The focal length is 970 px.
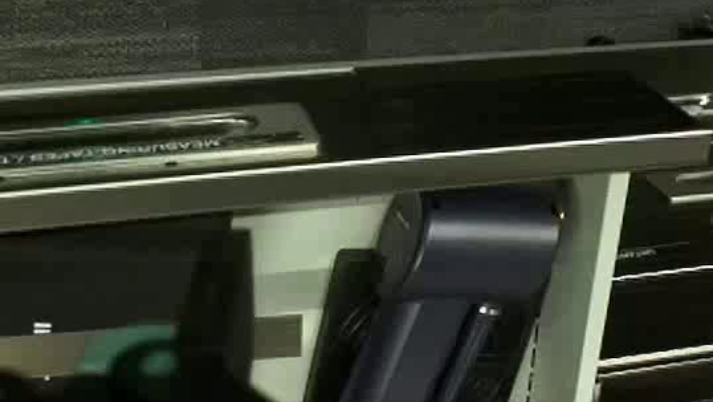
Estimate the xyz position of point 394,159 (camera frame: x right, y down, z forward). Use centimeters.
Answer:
(1.9, -2.1, 49.2)

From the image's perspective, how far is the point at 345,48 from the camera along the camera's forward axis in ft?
4.314

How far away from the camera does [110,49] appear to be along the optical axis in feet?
4.079

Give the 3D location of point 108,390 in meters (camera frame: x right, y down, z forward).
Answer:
(-0.029, 0.022, 0.112)

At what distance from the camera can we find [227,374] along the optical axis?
113 mm

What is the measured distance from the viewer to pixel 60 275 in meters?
0.467

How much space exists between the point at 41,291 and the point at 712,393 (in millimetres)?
440

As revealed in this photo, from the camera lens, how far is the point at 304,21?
1.287 meters

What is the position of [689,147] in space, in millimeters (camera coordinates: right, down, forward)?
(182, -29, 535)

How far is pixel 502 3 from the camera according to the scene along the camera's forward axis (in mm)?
1347

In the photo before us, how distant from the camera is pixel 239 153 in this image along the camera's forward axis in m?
0.483

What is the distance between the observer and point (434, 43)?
1342 mm

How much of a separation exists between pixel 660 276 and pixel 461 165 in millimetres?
335

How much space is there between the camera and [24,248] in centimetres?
46.0

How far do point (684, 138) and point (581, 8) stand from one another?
0.895 metres
